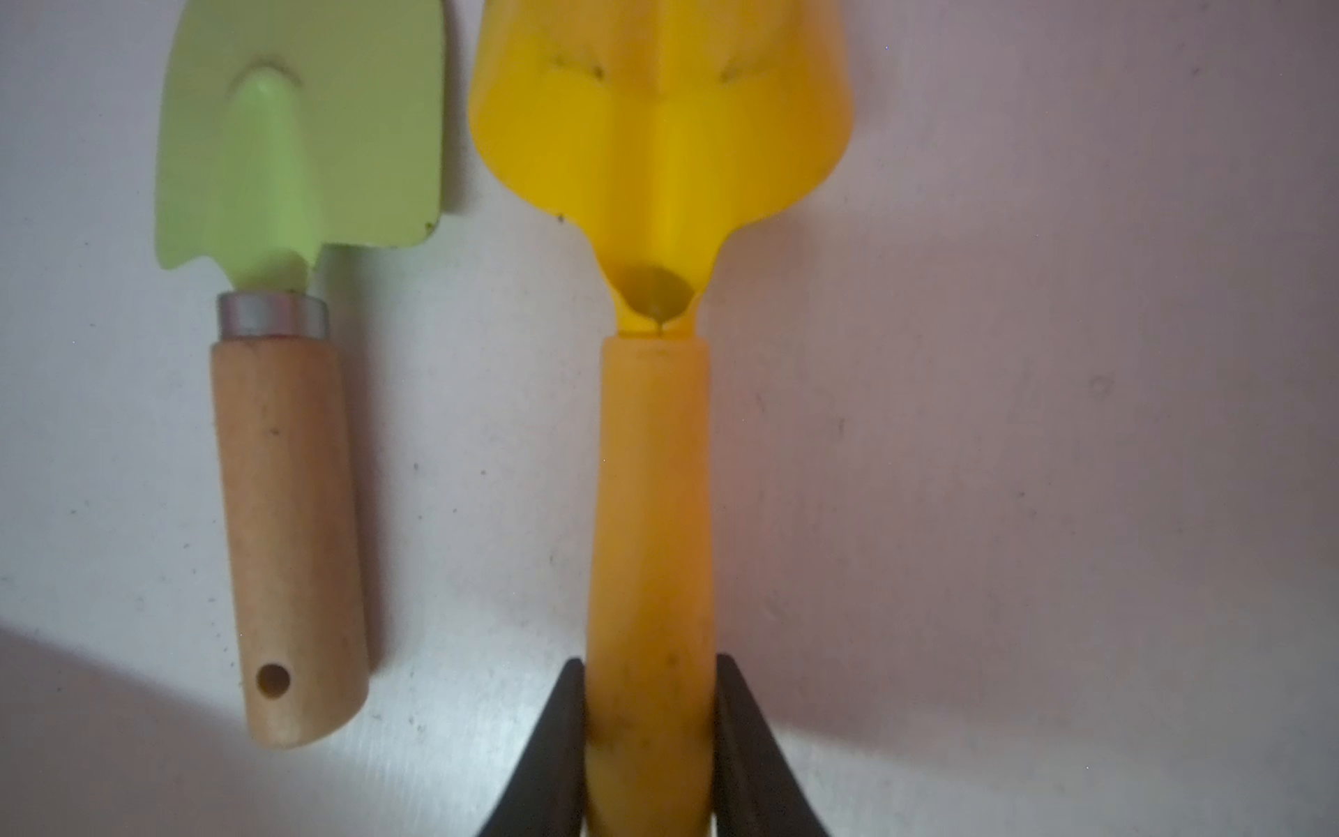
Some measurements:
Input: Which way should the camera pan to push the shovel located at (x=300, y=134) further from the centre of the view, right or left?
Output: Right.
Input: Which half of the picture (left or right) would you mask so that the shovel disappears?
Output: Left.
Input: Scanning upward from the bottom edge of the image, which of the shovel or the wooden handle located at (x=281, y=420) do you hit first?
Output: The wooden handle.
